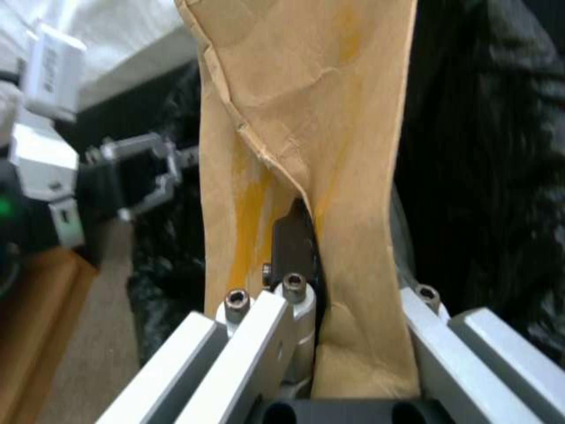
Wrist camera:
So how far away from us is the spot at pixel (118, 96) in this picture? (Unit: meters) I'd estimate 0.43 m.
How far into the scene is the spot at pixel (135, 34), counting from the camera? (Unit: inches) The camera is 14 in from the spot at pixel (135, 34).
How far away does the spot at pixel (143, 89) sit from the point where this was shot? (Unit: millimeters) The depth is 430 mm.
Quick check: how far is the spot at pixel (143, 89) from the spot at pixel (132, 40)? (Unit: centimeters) My estimate is 7 cm.
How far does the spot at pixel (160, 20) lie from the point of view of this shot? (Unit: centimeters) It's about 35 cm away.
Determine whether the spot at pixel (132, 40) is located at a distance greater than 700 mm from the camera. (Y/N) N
